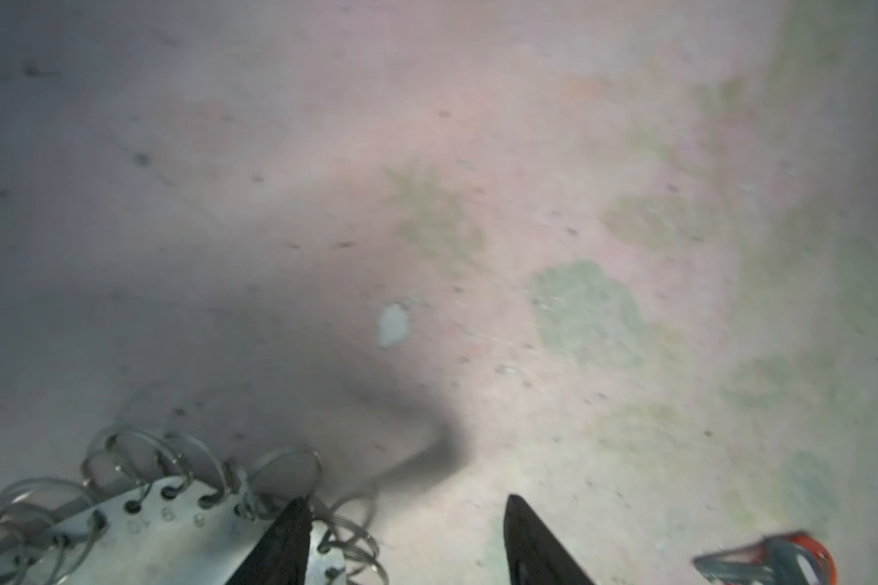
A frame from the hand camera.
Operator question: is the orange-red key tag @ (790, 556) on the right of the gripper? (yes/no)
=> yes
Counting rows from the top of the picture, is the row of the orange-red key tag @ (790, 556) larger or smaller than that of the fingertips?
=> larger
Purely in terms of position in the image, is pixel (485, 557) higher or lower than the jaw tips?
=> lower
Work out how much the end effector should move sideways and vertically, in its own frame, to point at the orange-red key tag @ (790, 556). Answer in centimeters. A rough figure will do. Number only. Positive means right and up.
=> (16, -6)
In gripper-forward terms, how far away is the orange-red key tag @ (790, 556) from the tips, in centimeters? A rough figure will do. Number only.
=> 2
